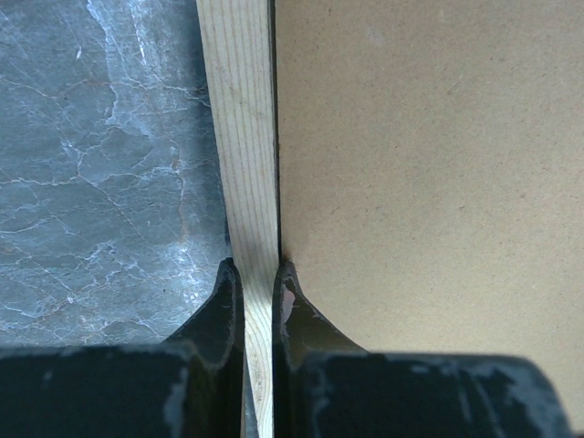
Give the depth of the spot at (148, 30) relative to the camera. A rough figure will do.
Answer: Approx. 10 cm.
What's the camera depth reading for the spot at (354, 284)? A rough figure will do.
Answer: Approx. 17 cm.
What margin of depth does the spot at (516, 182) have over the spot at (78, 110)? A rough figure will do.
Answer: Approx. 3 cm.
